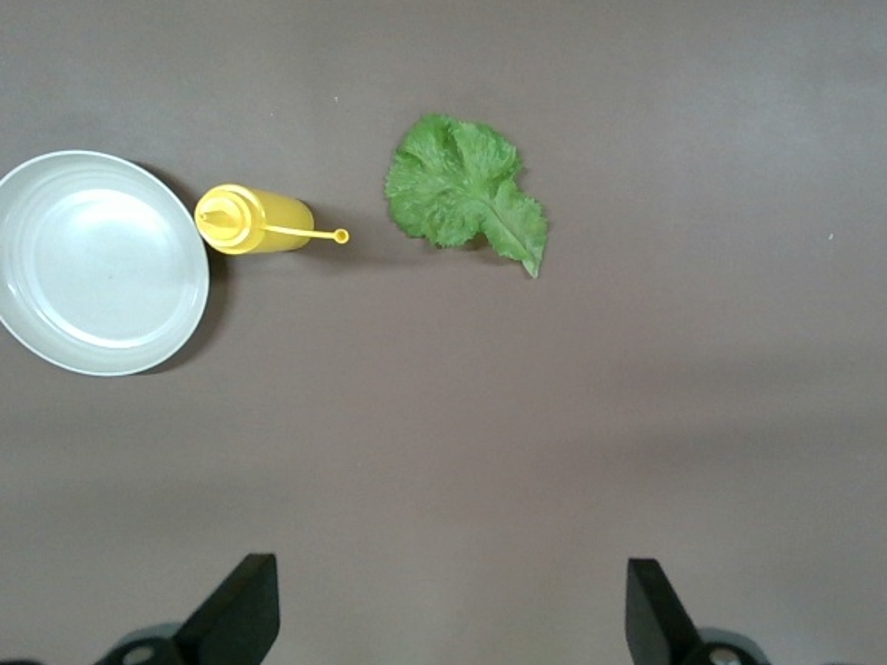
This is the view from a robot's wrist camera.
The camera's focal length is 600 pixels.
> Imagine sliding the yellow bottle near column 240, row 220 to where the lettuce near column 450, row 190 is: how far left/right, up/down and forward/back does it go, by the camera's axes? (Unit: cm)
right: 13 / up: 6 / forward: 13
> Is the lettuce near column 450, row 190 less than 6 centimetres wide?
nope
